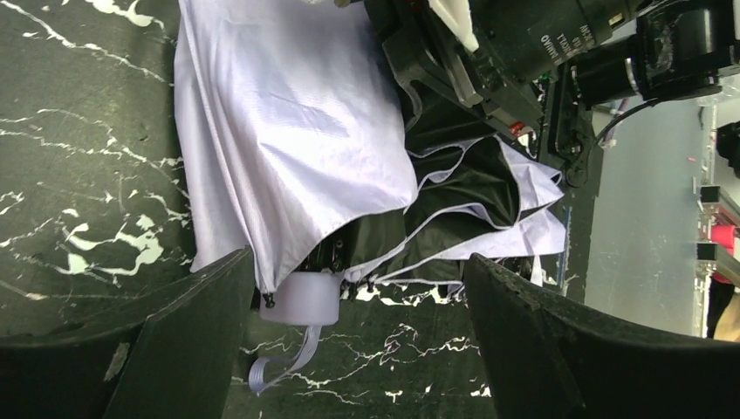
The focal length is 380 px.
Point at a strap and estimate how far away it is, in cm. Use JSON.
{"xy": [257, 388], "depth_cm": 22.0}
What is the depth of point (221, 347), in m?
0.116
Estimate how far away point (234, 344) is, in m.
0.127
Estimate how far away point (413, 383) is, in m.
0.286
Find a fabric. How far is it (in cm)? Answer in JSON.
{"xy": [289, 118], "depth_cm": 15.8}
